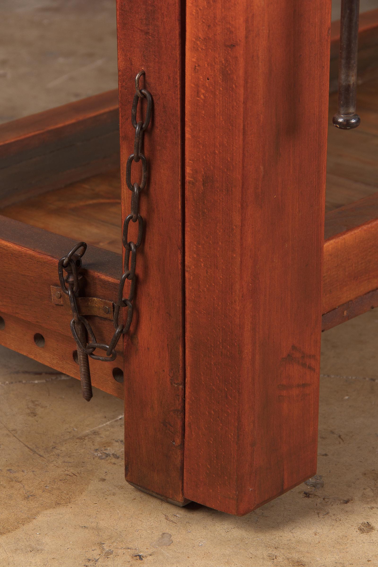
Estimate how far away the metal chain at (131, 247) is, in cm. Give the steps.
Endpoints: (142, 70), (103, 361)
Physical size ≈ 31.3 cm
Apparent size = √((142 − 103)² + (361 − 70)²) = 294 px
Focal length ≈ 2040 px
Distance = focal length × physical size ÷ apparent size = 2040 × 31.3 ÷ 294 = 217.2 cm
